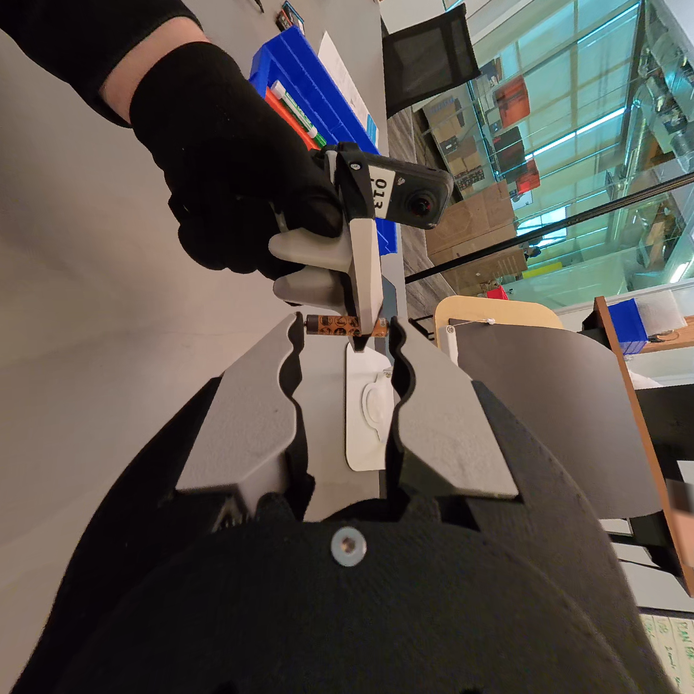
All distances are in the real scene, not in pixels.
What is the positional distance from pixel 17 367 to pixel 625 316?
1932mm

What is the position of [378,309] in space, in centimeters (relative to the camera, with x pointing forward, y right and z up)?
(15.1, 1.7, 1.9)

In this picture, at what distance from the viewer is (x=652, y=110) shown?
3.813 m

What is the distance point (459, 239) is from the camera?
3295mm

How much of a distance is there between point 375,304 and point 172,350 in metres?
0.229

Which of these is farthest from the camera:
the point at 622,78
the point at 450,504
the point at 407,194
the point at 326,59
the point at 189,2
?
the point at 622,78

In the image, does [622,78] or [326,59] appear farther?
[622,78]

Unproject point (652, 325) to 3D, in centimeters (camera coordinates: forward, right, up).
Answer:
(129.5, 136.1, 9.6)

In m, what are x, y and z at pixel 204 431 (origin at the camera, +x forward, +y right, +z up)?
(0.074, -0.036, -0.022)

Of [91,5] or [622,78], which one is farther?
[622,78]

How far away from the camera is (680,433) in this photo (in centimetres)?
124.8

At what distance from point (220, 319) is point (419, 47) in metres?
1.776

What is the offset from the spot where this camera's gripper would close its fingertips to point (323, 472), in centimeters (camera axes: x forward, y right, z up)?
(26.2, -3.4, -19.4)

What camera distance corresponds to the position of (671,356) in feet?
9.643

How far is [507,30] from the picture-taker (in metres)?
3.716

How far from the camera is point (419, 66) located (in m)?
1.330

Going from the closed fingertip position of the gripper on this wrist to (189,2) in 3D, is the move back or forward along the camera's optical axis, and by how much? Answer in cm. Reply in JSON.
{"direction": "forward", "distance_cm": 24.7}

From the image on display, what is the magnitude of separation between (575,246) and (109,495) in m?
5.916

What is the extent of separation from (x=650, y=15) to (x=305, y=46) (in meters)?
5.584

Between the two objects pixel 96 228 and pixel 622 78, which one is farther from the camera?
pixel 622 78

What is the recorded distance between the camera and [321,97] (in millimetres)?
485

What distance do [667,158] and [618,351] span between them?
4582mm

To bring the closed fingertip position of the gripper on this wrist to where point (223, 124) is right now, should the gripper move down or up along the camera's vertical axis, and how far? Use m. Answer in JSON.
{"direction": "up", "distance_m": 0.113}

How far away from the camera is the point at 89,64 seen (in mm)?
162

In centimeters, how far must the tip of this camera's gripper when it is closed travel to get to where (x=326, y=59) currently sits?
93.2

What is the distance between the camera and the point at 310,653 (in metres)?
0.039

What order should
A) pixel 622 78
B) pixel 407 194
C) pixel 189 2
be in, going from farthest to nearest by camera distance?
pixel 622 78 > pixel 189 2 > pixel 407 194
